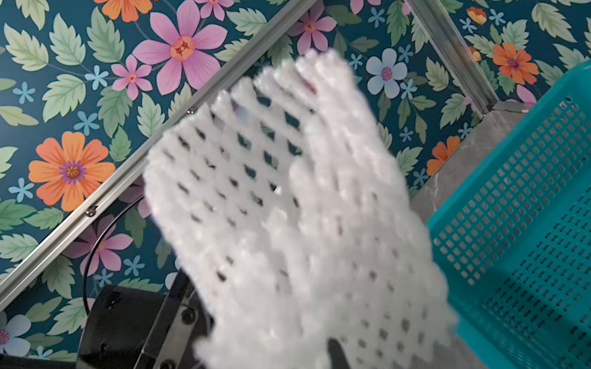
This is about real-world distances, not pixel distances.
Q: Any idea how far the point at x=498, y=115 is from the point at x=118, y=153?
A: About 677 millimeters
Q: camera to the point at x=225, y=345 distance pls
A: About 86 millimeters
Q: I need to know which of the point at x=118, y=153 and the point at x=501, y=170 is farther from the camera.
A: The point at x=118, y=153
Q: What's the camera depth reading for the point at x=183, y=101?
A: About 632 millimeters
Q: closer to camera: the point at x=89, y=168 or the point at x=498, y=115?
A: The point at x=89, y=168
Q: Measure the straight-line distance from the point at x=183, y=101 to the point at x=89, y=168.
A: About 181 millimeters
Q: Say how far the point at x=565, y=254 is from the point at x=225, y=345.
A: About 510 millimeters
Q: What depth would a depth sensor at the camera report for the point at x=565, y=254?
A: About 471 millimeters
